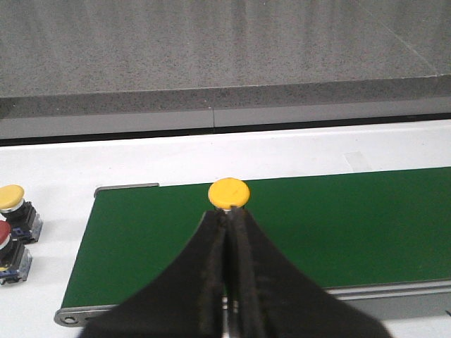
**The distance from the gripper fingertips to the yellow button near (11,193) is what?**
Approx. 39.7 cm

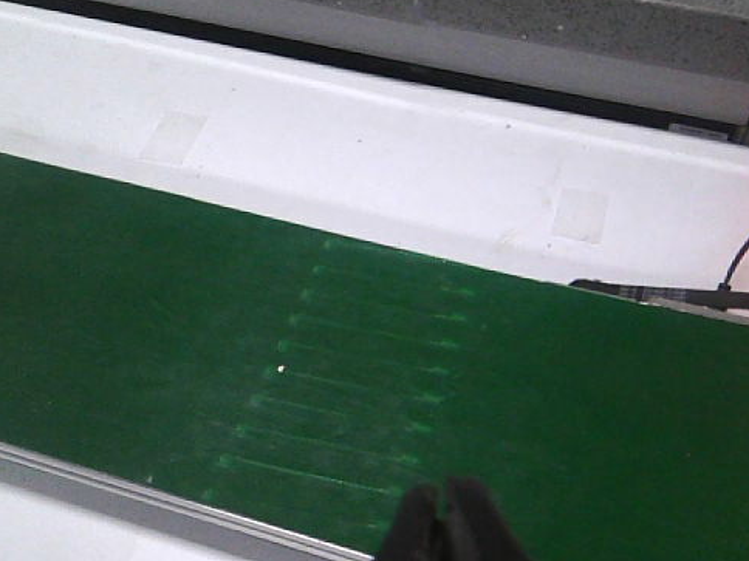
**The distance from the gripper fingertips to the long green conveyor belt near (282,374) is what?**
Approx. 23.2 cm

